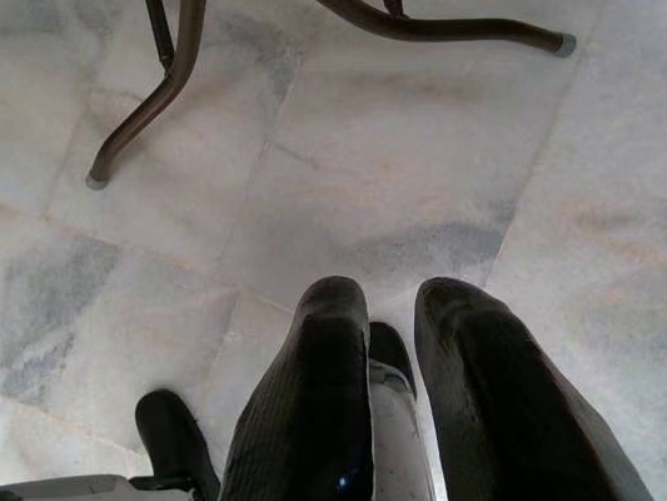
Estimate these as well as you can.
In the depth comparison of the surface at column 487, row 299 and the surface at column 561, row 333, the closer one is the surface at column 487, row 299.
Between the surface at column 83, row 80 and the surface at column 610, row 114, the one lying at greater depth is the surface at column 83, row 80.
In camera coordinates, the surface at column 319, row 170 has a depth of 67 cm.
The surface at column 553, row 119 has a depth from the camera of 64 cm.
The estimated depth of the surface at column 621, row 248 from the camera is 61 cm.
